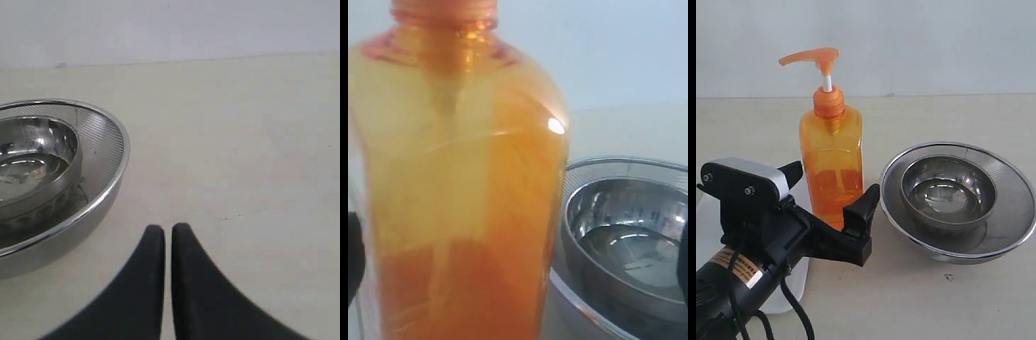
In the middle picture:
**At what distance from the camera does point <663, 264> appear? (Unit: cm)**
28.8 cm, roughly.

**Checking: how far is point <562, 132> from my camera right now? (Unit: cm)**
Point <562, 132> sits about 54.8 cm away.

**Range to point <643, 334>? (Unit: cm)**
Depth: 22.9 cm.

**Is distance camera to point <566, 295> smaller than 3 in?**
nope

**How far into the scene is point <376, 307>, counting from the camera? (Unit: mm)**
Around 150 mm.

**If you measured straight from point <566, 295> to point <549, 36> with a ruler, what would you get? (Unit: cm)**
I get 43.2 cm.

